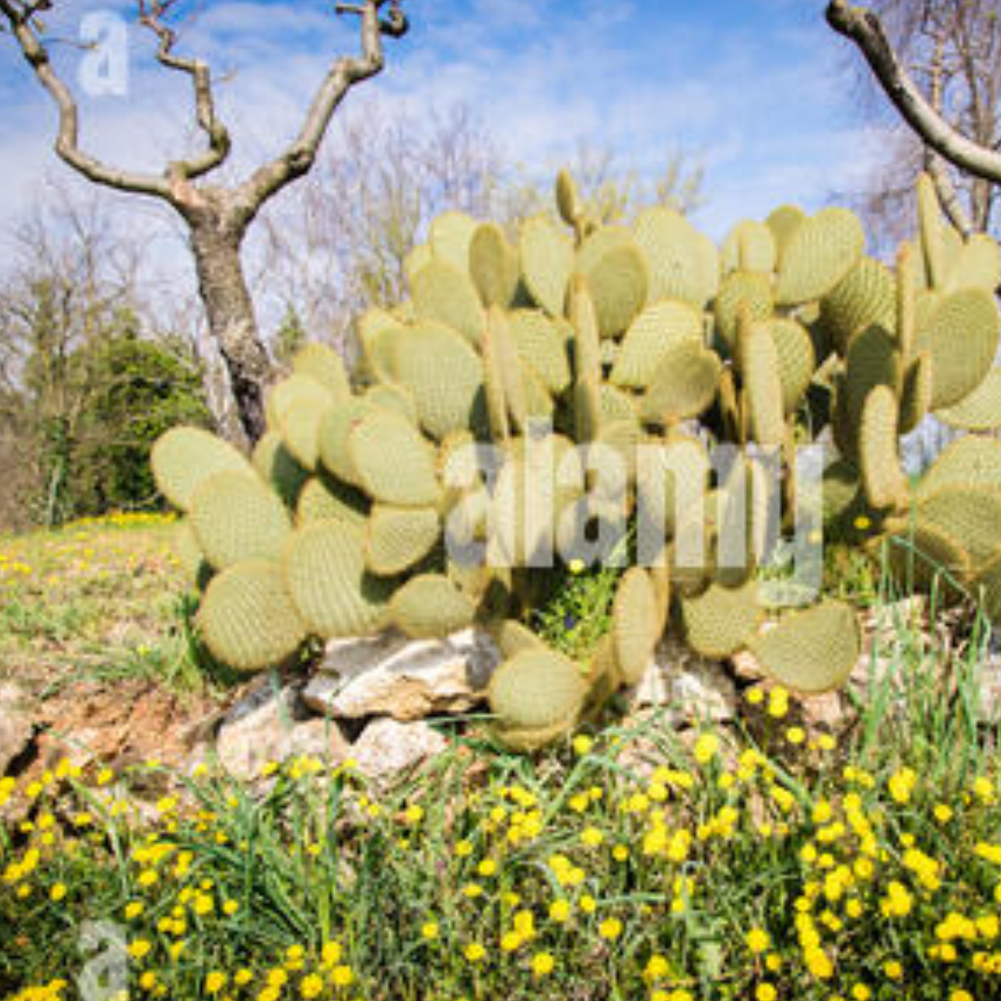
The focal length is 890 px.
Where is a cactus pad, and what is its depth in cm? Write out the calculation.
Position in the image: (334, 579)
Endpoints: (306, 526), (362, 631)
Apparent span = sqrt((362 - 306)^2 + (631 - 526)^2) = 119 px
Real span ≈ 22.8 cm
Depth = focal length * real span / apparent span = 890 * 22.8 / 119 = 170.5 cm
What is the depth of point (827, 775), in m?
1.59
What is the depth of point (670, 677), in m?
1.78
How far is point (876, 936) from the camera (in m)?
1.41
